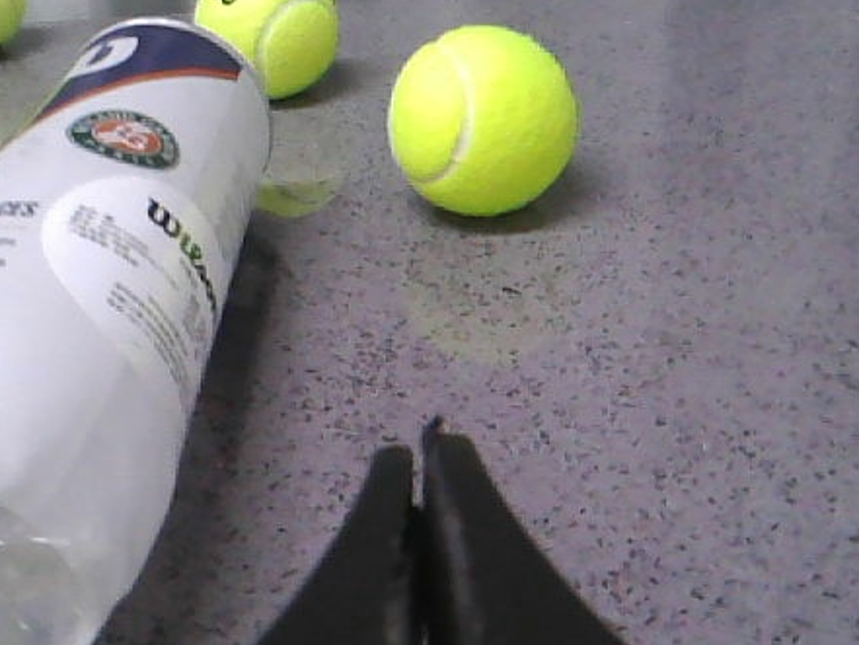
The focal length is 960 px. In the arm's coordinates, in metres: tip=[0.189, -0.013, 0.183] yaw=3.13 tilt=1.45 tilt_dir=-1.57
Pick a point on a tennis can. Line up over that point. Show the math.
Tennis can: pixel (65, 334)
Where the gripper would land: below the picture
Error right in the picture ≈ -0.070 m
Error up in the picture ≈ 0.066 m
Picture right, in the arm's axes = (cos(yaw), sin(yaw)) = (cos(3.13), sin(3.13)) = (-1.000, 0.012)
Picture up, in the arm's axes = (-sin(yaw), cos(yaw)) = (-0.012, -1.000)
Move = error right × picture right + error up × picture up = -0.070 × (-1.000, 0.012) + 0.066 × (-0.012, -1.000) = (0.069, -0.067) m
New position = tip + move = (0.189, -0.013) + (0.069, -0.067) = (0.258, -0.080) m
Length of the move = √(0.069² + (-0.067)²) = 0.096 m
Lined up before moving (within 0.02 m)? 0.096 ≥ 0.02, so no
